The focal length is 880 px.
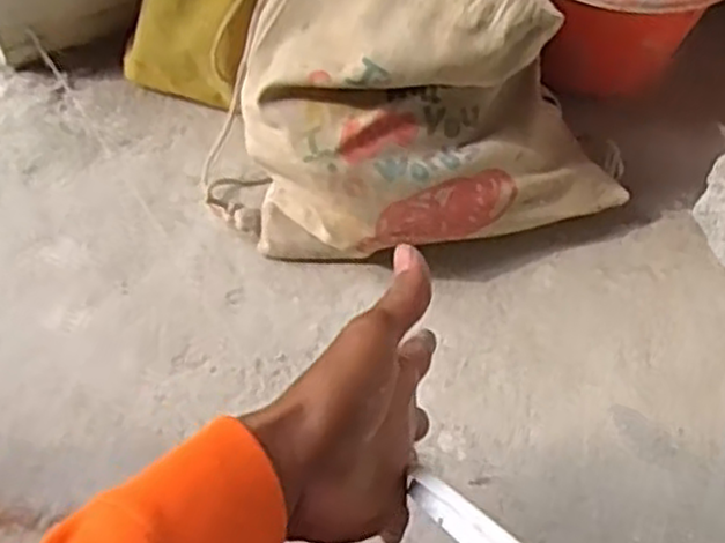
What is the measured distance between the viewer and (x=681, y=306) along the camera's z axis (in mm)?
696

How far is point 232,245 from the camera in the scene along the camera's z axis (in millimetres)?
728

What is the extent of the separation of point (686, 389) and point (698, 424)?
2.8cm

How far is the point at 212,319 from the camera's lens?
27.21 inches

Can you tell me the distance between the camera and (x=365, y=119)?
25.11 inches

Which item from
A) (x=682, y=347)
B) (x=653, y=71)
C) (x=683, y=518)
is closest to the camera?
(x=683, y=518)

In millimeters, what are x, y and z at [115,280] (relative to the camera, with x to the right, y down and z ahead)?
(-192, 6, 707)

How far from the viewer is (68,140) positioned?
77.5 centimetres

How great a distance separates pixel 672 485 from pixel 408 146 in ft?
1.03

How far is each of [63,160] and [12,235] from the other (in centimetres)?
8.0

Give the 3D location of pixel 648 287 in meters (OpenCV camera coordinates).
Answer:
(0.236, 0.013, 0.704)

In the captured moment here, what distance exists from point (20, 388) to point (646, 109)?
22.32 inches

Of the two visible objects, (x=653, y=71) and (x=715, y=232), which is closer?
(x=715, y=232)

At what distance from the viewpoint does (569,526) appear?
23.85 inches

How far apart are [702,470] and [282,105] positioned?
408 mm

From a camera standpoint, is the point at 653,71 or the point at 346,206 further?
the point at 653,71

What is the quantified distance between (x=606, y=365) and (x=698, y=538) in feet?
0.47

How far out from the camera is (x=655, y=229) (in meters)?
0.73

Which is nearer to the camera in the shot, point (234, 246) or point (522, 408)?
point (522, 408)

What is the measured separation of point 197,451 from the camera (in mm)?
358

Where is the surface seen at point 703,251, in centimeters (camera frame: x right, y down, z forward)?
(28.9, -1.7, 71.9)

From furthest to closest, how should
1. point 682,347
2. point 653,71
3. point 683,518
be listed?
1. point 653,71
2. point 682,347
3. point 683,518

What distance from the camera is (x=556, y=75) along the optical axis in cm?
72.4
